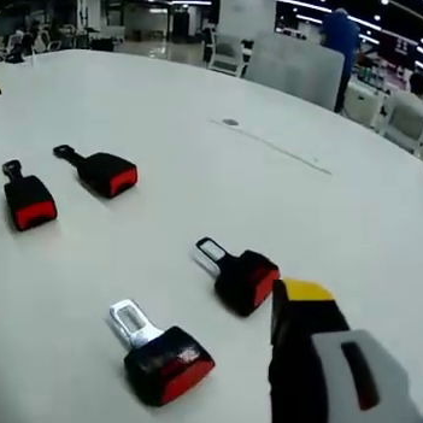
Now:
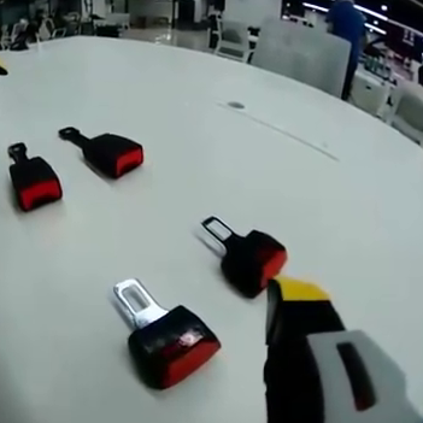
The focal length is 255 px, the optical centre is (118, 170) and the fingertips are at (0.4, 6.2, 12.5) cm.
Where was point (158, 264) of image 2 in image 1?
[153, 284]
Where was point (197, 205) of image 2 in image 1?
[190, 225]
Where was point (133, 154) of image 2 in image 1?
[127, 174]
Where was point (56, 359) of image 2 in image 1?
[53, 377]
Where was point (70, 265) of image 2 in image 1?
[66, 285]
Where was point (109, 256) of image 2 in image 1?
[104, 275]
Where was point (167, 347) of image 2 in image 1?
[164, 366]
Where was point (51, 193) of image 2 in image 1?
[46, 213]
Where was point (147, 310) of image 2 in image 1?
[143, 330]
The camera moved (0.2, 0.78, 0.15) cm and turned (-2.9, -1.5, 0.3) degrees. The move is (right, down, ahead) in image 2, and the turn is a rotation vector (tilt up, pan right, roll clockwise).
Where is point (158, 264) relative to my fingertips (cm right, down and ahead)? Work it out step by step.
In image 1: (153, 284)
Lens distortion: too large to triangulate
Estimated depth ≈ 20.3 cm
Right of the camera ≈ 3.4 cm
Down from the camera ≈ 8.0 cm
Offset = (right, down, depth) - fingertips = (3.4, 8.0, 20.3) - (0.4, 6.2, 12.5) = (3.0, 1.8, 7.8) cm
Would closing now pinch that exact spot? no
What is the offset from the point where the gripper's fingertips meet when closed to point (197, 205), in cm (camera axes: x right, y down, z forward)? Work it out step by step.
In image 1: (190, 225)
Lens distortion: small
With the camera's turn undone = (190, 225) rotated by (2.9, 1.5, -0.3) degrees = (197, 212)
Shift in y = 212 - 205 = 7 px, too small to triangulate
Estimated depth ≈ 26.2 cm
Right of the camera ≈ 8.4 cm
Down from the camera ≈ 3.8 cm
Offset = (right, down, depth) - fingertips = (8.4, 3.8, 26.2) - (0.4, 6.2, 12.5) = (8.0, -2.4, 13.7) cm
Would closing now pinch that exact spot? no
